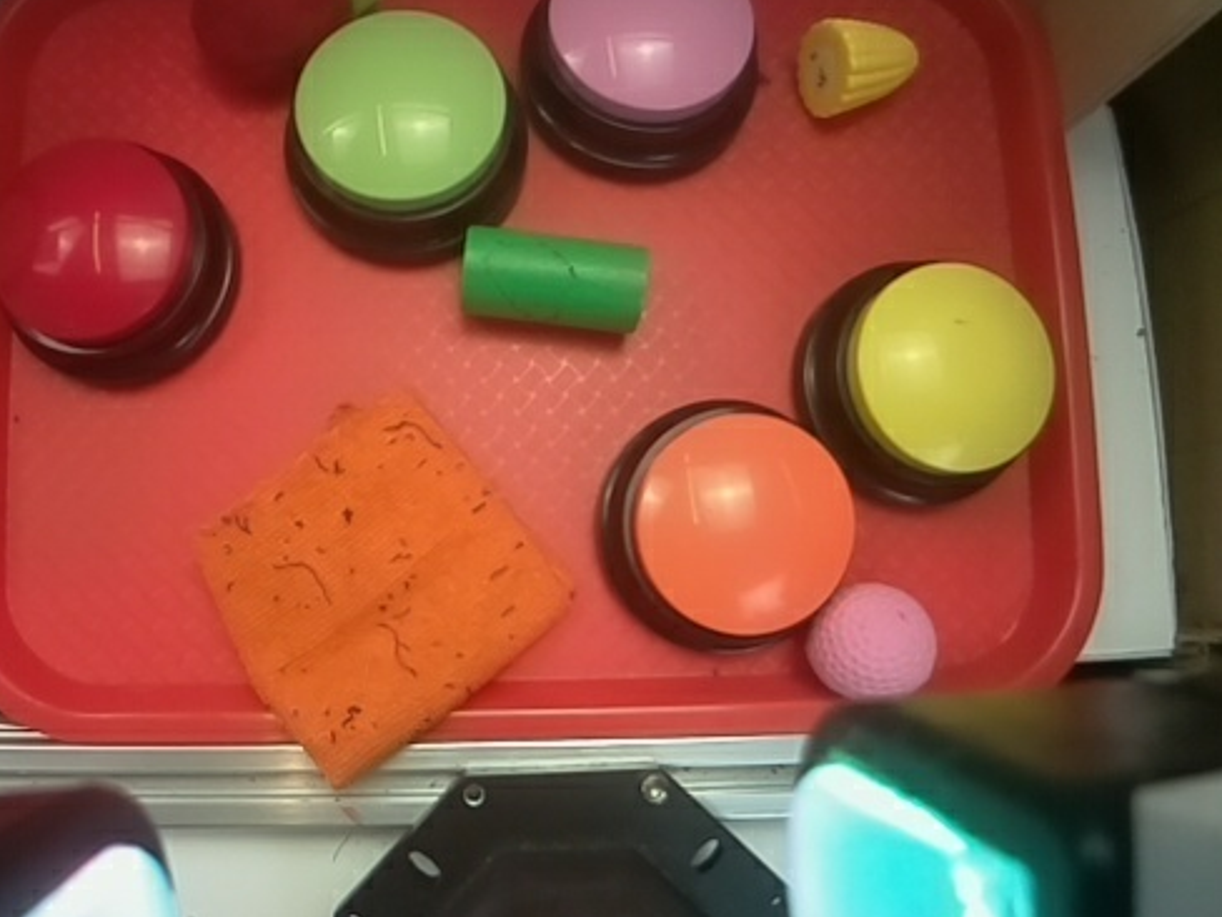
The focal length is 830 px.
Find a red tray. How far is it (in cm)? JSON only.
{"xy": [734, 352], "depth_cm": 30.1}
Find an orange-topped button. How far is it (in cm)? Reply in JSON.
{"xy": [739, 522], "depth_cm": 27.0}
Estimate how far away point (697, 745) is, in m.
0.290
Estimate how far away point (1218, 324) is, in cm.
29.2
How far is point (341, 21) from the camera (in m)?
0.289
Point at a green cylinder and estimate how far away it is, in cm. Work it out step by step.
Location: (552, 276)
Opposite edges: (462, 269), (646, 293)
Span in the image = sqrt((646 - 462)^2 + (293 - 269)^2) = 186 px
Real span: about 6.3 cm
Distance from the camera = focal length * real span / span in the image = 830 * 6.3 / 186 = 28.1 cm
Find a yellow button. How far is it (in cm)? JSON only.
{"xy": [952, 374], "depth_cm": 26.6}
